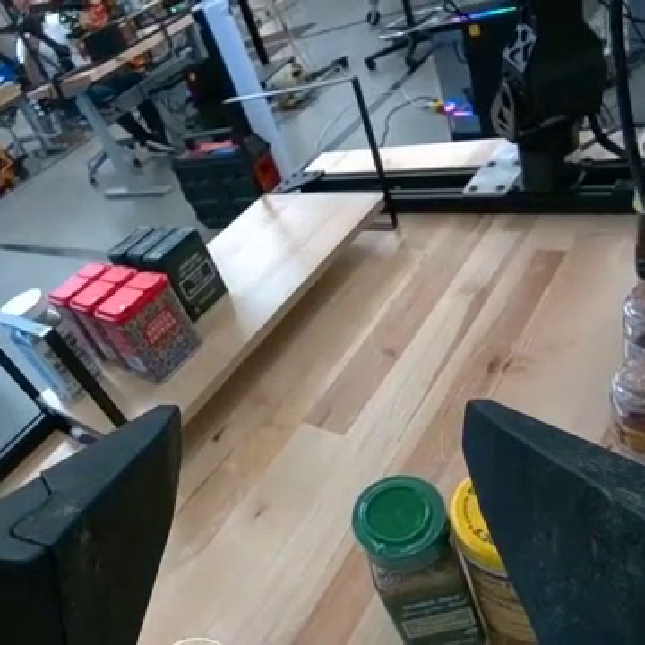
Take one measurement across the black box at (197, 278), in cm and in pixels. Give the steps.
Real size ≈ 8.6 cm
Opposite edges: (163, 240), (217, 300)
Size in the image = √((217 − 163)² + (300 − 240)²) = 81 px
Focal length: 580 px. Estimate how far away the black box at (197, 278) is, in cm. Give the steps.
Distance = focal length × real size / size in the image = 580 × 8.6 / 81 = 61.6 cm
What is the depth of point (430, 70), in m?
3.314
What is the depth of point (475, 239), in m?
0.610
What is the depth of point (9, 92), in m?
4.103
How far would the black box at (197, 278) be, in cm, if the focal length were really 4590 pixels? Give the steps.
Distance = focal length × real size / size in the image = 4590 × 8.6 / 81 = 487.3 cm
